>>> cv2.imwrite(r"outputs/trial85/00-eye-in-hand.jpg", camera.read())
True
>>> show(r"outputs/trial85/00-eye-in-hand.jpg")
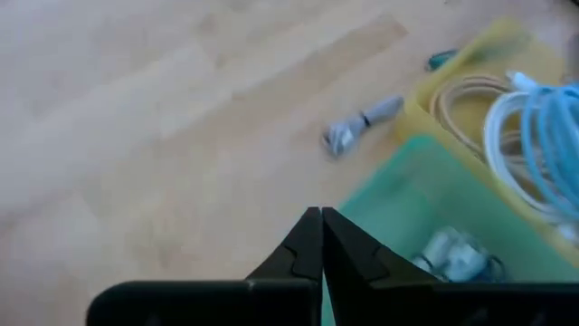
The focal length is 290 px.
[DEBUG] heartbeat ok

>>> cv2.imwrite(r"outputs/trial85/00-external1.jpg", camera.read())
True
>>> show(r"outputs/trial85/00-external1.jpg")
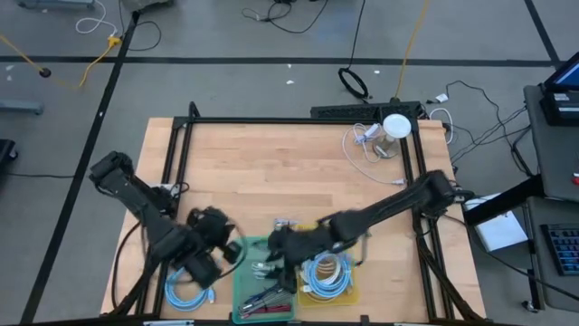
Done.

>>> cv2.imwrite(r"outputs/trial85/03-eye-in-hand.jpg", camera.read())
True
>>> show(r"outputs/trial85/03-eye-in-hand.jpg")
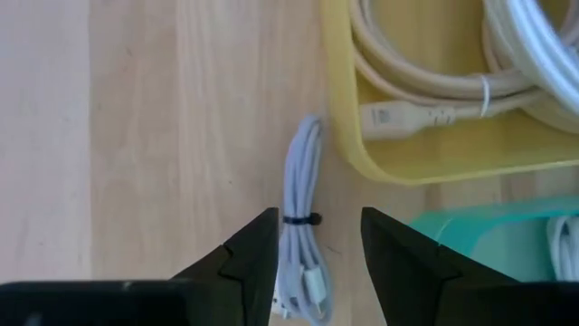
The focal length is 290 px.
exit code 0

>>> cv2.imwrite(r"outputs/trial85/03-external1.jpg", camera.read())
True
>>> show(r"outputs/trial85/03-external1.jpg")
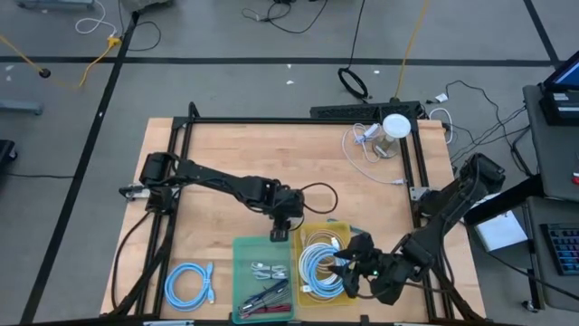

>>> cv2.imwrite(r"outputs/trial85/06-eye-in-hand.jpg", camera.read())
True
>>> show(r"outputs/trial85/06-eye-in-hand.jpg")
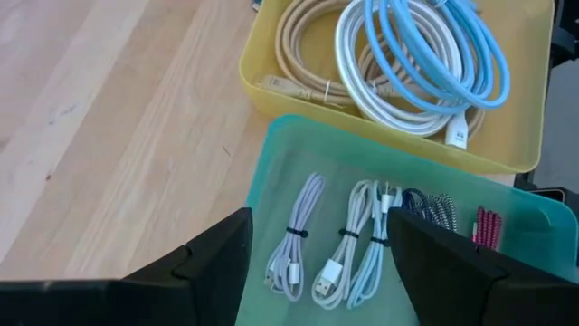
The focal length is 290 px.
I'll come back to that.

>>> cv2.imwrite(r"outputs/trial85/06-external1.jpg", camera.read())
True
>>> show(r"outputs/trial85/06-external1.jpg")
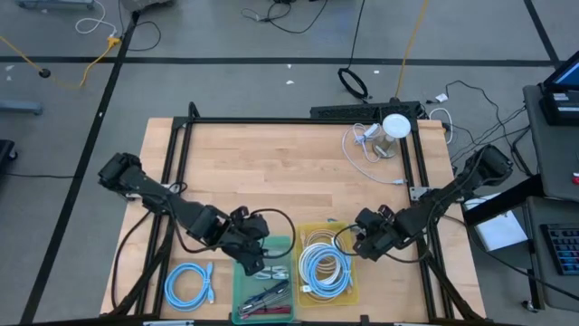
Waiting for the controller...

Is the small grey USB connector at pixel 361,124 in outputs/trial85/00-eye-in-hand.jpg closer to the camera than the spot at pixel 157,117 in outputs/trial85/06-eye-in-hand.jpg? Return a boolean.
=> false
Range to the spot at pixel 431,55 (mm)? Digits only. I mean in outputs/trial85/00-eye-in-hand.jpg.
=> 393
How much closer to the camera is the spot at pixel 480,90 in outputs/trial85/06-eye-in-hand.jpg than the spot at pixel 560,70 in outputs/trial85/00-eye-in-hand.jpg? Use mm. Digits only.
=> 104
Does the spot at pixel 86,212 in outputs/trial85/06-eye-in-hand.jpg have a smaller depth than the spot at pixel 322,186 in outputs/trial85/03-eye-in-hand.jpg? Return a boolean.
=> false
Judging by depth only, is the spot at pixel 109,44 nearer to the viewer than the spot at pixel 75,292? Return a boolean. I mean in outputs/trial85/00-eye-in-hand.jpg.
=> false
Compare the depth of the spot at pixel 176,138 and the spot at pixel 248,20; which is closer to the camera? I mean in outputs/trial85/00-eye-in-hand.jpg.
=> spot at pixel 176,138
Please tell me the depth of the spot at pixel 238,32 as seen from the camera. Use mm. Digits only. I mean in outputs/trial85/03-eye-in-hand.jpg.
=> 163
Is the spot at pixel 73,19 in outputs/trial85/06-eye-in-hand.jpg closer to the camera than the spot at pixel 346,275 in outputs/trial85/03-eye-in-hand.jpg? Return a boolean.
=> false
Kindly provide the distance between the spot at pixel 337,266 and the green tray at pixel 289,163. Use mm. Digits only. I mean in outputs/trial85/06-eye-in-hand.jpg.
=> 101
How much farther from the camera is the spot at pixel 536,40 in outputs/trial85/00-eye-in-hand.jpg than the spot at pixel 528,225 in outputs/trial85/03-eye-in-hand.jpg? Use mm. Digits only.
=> 177
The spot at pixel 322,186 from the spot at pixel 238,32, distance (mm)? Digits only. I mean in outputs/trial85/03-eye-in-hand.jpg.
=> 97
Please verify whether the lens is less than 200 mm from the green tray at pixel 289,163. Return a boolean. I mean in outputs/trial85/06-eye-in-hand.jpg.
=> false
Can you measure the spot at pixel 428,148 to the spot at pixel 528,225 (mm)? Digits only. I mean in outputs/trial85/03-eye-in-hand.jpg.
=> 76
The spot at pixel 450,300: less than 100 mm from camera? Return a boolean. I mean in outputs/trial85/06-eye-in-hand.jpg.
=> true
